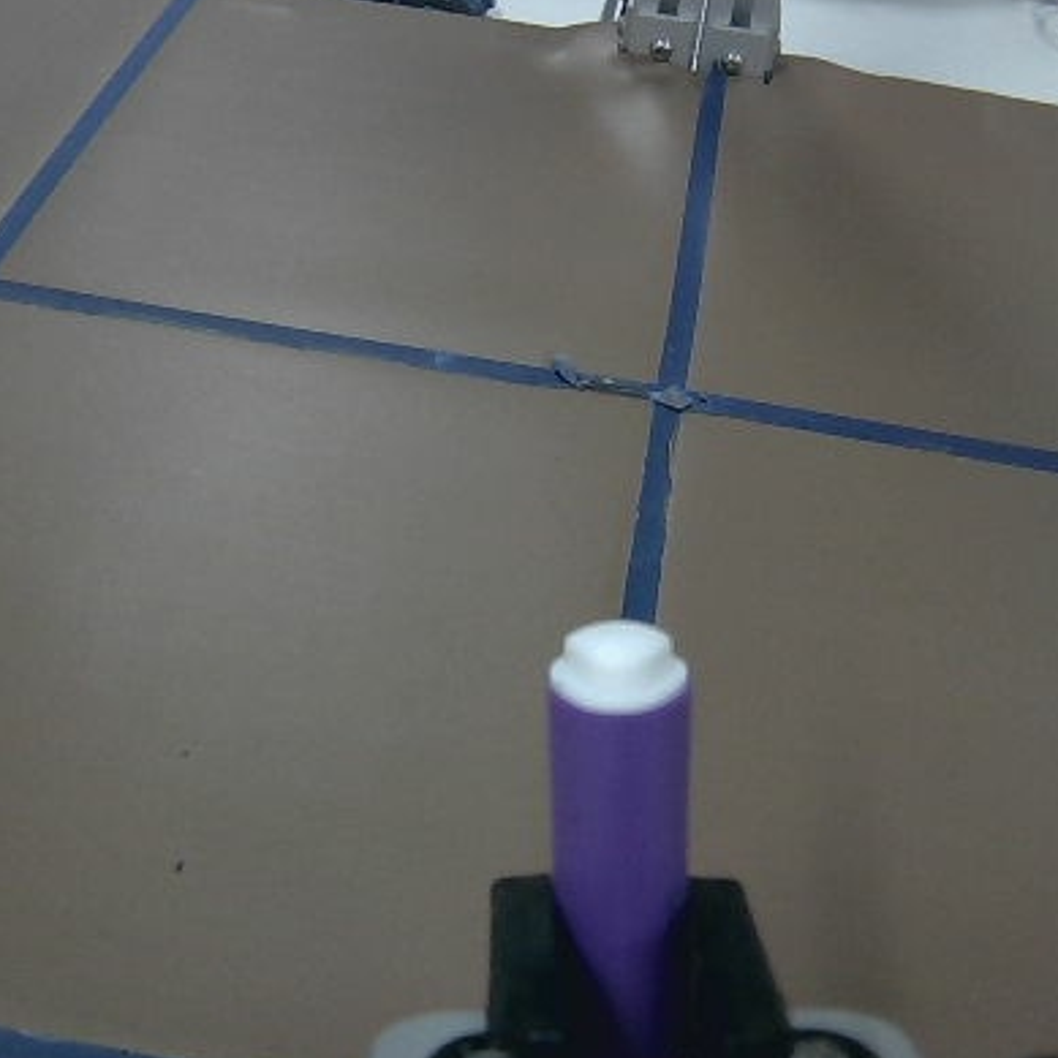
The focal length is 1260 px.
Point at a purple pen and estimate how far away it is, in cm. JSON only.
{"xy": [616, 684], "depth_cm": 13.5}
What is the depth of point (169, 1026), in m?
0.279
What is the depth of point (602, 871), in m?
0.141
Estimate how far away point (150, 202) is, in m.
0.478
